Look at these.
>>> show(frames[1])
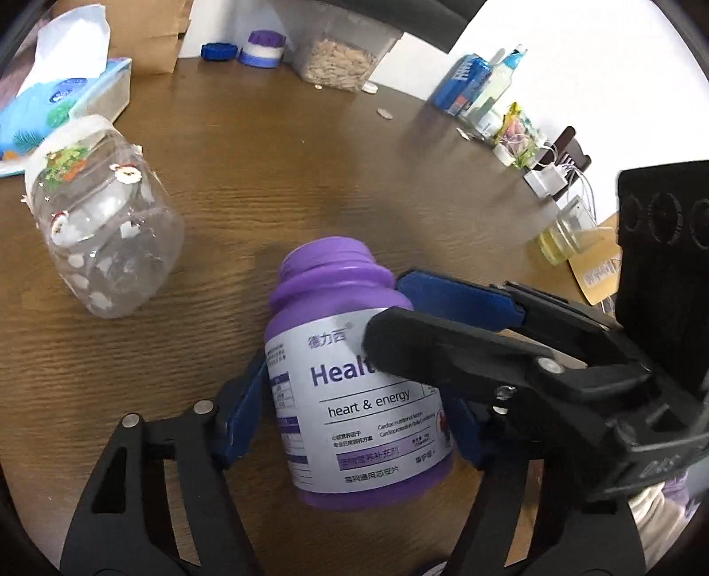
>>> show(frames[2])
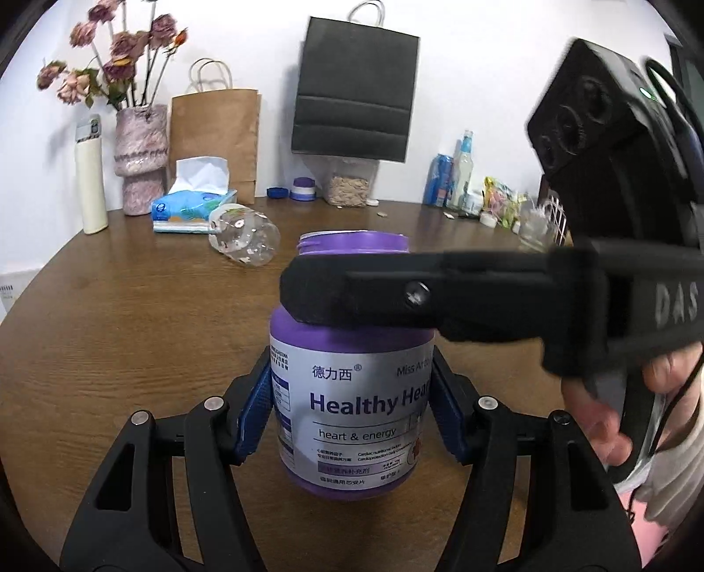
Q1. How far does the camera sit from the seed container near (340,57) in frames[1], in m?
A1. around 0.266 m

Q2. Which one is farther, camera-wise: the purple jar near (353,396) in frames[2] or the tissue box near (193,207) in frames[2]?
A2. the tissue box

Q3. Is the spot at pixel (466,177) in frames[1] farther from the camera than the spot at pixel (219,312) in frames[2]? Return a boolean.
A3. true

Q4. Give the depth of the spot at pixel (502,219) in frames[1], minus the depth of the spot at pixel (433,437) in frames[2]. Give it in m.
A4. 0.175 m

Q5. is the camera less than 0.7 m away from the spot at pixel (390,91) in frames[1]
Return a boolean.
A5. true

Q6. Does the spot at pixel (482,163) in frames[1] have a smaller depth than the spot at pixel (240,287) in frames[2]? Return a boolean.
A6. false

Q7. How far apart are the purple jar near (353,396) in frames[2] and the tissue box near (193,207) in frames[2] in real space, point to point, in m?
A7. around 0.408 m

